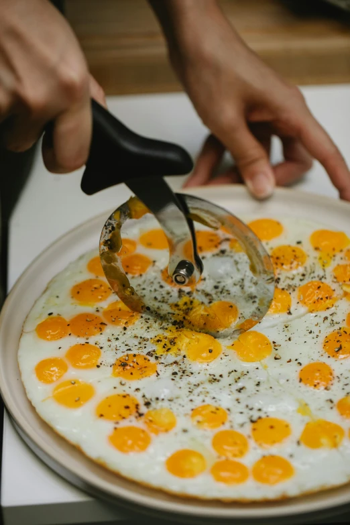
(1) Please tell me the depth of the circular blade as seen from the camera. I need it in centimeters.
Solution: 54.3 centimetres.
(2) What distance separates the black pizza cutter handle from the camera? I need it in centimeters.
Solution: 44.3 centimetres.
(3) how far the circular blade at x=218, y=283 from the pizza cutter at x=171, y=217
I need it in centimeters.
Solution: 8.6 centimetres.
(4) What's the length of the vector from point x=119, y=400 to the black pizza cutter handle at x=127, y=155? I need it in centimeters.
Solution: 13.2 centimetres.
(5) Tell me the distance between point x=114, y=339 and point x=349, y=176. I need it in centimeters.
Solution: 20.5 centimetres.
